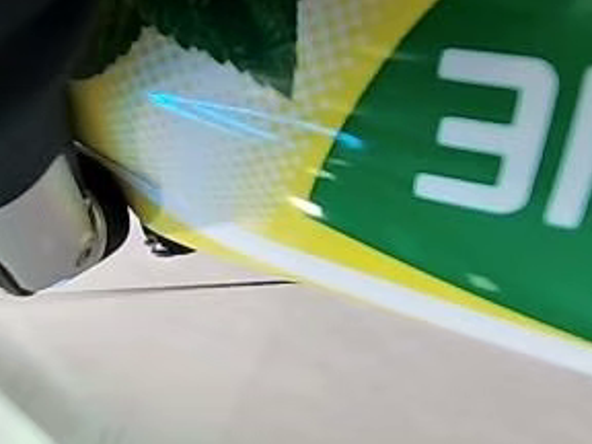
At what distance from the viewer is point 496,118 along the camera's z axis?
8.2cm

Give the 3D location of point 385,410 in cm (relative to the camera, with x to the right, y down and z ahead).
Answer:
(11.4, 24.7, 89.3)

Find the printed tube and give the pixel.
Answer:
(562, 136)

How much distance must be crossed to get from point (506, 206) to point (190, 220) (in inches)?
1.78

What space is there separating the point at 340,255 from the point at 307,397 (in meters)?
0.873

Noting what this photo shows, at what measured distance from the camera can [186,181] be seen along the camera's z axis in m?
0.099

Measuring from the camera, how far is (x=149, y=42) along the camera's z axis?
3.63 inches

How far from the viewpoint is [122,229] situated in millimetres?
109

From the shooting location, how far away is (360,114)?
88 millimetres

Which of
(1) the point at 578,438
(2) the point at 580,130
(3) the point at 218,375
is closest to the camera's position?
(2) the point at 580,130

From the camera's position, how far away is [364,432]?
940 mm

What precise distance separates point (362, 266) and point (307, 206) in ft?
0.039

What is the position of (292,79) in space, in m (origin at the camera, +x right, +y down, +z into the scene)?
(0.000, -0.020, 0.092)

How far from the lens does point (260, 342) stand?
0.897m

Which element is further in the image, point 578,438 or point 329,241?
point 578,438

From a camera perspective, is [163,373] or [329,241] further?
[163,373]

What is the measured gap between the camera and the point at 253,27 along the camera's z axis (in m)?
0.096

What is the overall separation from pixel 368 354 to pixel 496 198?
77.2 centimetres
